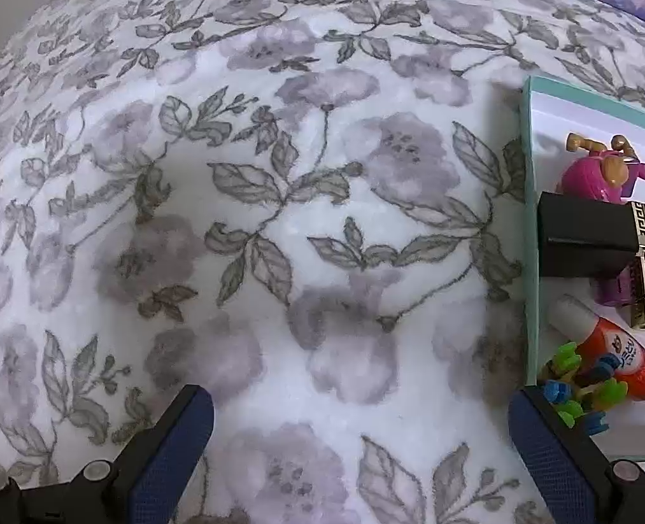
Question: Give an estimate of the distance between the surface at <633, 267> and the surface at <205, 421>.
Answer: Measured point to point, the surface at <633, 267> and the surface at <205, 421> are 22 centimetres apart.

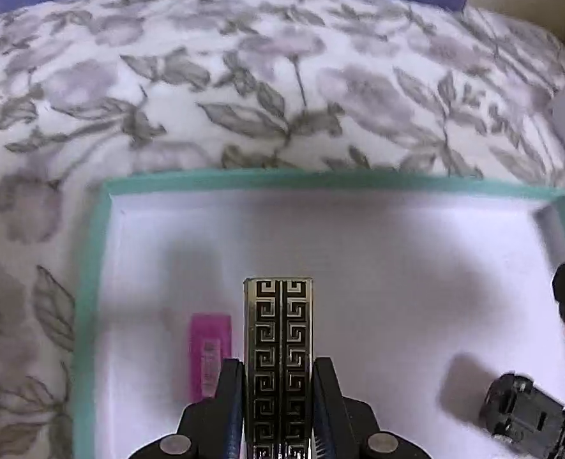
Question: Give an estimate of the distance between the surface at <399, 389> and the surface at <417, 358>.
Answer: Measured point to point, the surface at <399, 389> and the surface at <417, 358> are 2 centimetres apart.

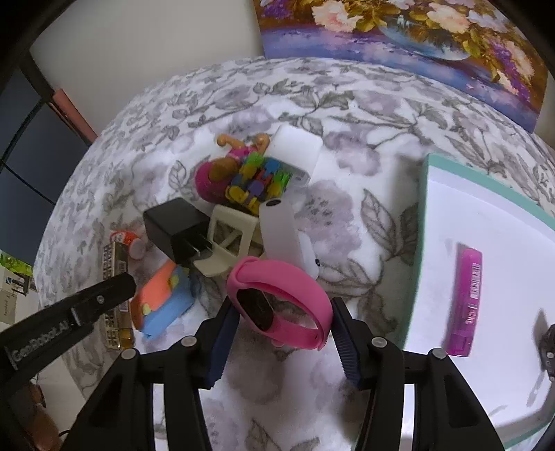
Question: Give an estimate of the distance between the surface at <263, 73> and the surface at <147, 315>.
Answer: Measured point to point, the surface at <263, 73> and the surface at <147, 315> are 39 centimetres apart.

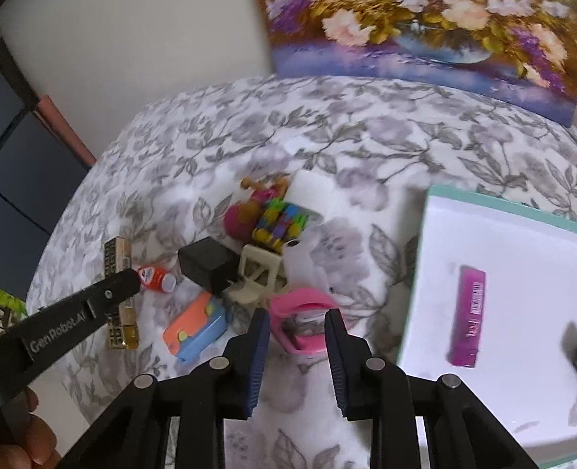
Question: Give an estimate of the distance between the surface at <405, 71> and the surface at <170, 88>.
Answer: Measured point to point, the surface at <405, 71> and the surface at <170, 88> are 63 centimetres apart.

